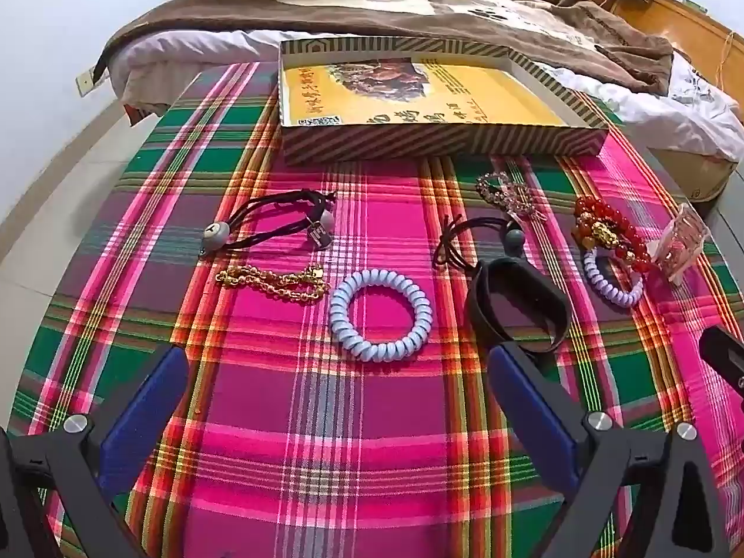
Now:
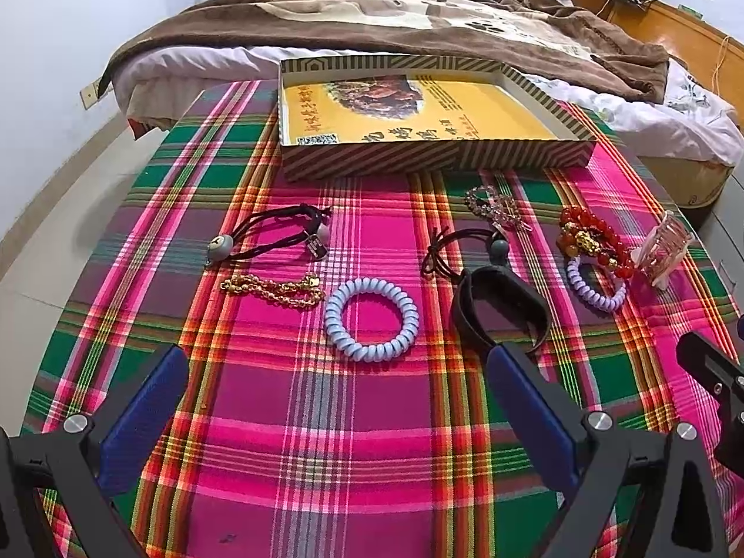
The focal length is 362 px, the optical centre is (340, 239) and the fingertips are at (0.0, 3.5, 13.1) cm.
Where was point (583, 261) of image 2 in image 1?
[600, 254]
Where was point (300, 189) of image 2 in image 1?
[301, 173]
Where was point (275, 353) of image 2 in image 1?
[275, 352]
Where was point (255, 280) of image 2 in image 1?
[253, 271]
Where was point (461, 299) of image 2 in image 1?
[477, 293]
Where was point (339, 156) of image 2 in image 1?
[343, 139]
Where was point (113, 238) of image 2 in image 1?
[102, 226]
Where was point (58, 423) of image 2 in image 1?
[43, 426]
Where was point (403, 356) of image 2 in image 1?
[415, 355]
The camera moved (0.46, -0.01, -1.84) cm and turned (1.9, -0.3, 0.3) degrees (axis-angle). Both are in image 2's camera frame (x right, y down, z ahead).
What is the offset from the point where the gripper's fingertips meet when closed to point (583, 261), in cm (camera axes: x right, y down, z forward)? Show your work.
Match in image 1: (600, 254)
Lens distortion: too large to triangulate
Estimated depth ~ 23.1 cm
Right of the camera ~ 18.6 cm
Down from the camera ~ 1.7 cm
Offset = (right, down, depth) - fingertips = (18.6, 1.7, 23.1) - (0.0, 3.5, 13.1) = (18.6, -1.8, 10.0) cm
Between the fingers? no
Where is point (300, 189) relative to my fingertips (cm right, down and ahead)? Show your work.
Match in image 1: (301, 173)
Lens distortion: small
Without the rotation = (301, 173) rotated by (-1.9, 0.3, -0.3) degrees = (303, 186)
Parallax in x = 303 - 300 = 3 px, too small to triangulate
Estimated depth ~ 28.9 cm
Right of the camera = (x - centre x) * depth / focal length = (300 - 340) * 28.9 / 362 = -3.2 cm
Down from the camera = (y - centre y) * depth / focal length = (189 - 239) * 28.9 / 362 = -4.0 cm
Offset = (right, down, depth) - fingertips = (-3.2, -4.0, 28.9) - (0.0, 3.5, 13.1) = (-3.2, -7.5, 15.8) cm
Between the fingers? no
